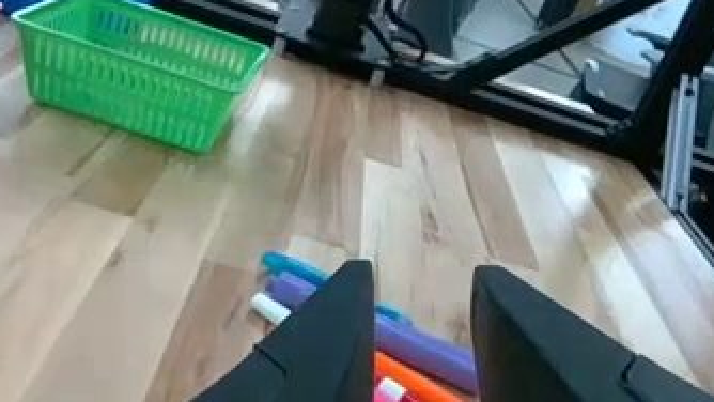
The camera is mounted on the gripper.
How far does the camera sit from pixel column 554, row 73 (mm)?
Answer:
846 millimeters
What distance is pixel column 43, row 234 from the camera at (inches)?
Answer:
14.4 inches
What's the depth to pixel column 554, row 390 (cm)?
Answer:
7.3 centimeters
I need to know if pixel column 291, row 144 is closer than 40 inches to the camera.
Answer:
yes
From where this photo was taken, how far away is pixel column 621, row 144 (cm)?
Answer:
78.3 centimeters
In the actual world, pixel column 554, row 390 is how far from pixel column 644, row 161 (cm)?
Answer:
77.6 centimeters
